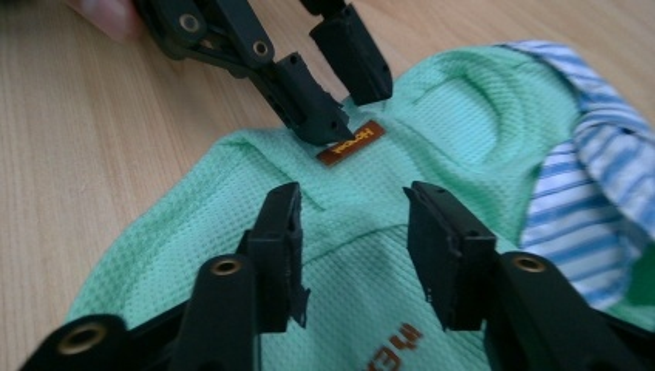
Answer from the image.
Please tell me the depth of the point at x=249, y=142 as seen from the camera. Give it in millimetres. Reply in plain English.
Estimated at 145 mm.
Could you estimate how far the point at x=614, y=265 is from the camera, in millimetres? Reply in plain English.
Looks like 112 mm.
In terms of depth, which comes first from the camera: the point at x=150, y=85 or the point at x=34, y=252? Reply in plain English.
The point at x=34, y=252 sits closer.
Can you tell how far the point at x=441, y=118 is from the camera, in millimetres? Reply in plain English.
Close to 161 mm.
